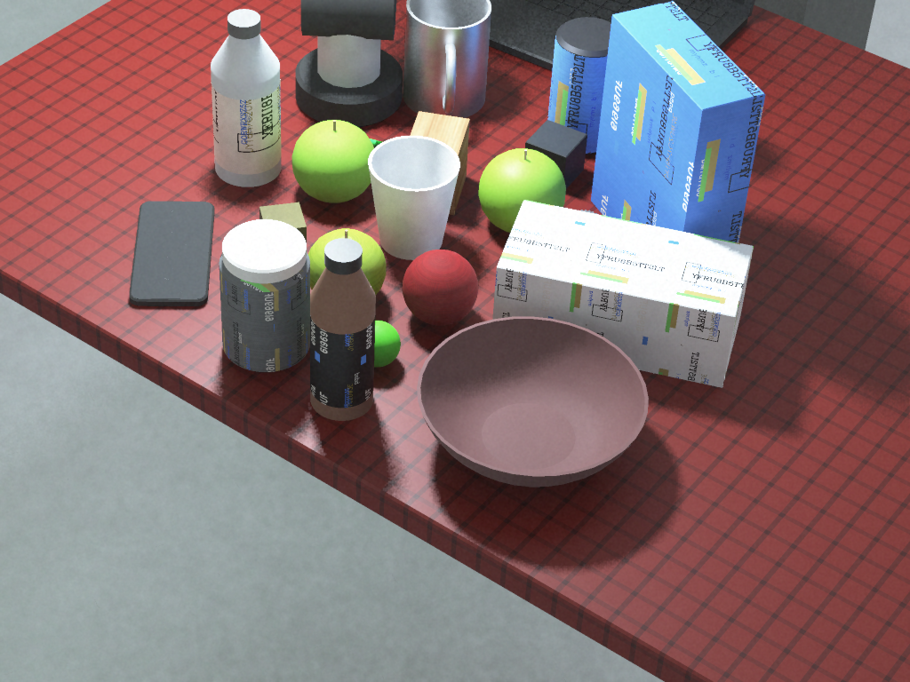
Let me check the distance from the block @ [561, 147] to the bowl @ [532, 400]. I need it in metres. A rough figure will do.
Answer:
0.3 m
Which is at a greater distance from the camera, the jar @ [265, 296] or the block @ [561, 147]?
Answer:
the block
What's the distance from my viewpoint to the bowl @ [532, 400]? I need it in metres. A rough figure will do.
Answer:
1.7 m
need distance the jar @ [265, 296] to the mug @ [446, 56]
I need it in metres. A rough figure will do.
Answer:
0.4 m
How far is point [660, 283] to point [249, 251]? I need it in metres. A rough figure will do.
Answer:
0.3 m
